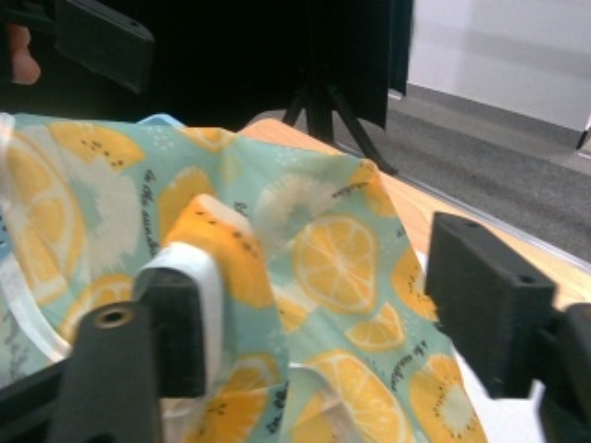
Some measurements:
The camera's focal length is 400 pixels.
Checking the point at (481, 176) against the point at (418, 37), the one with less depth is the point at (481, 176).
Between the point at (427, 191) and the point at (521, 285), the one that lies farther from the camera is the point at (427, 191).
A straight line from the point at (436, 130) to the point at (481, 176) would be 33 cm long.
Measured point to point, the point at (562, 111) and the point at (418, 37) are 65 cm apart.
Between the point at (422, 113) and the point at (427, 191), the distance is 53 cm.
Comparing the point at (422, 113) with the point at (562, 111), the nearer to the camera is the point at (562, 111).
